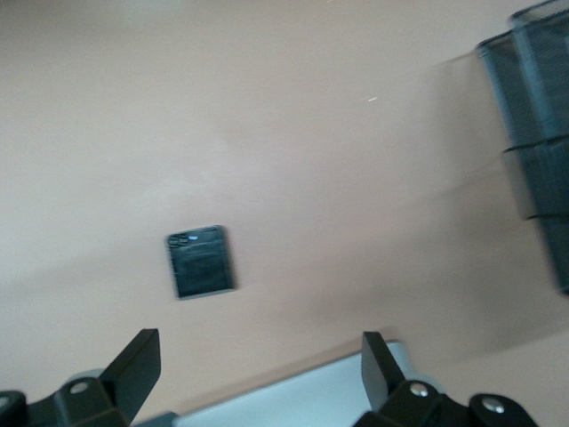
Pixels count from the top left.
Measured in 3D, the distance from the shut silver laptop located at 311,391 to the squarish black folded phone located at 201,261 is 0.22 m.
To grasp the squarish black folded phone located at 201,261, the gripper must open about 0.08 m.
The camera sees the squarish black folded phone located at 201,261 at a depth of 0.44 m.
The shut silver laptop located at 311,391 has a depth from the camera of 0.43 m.
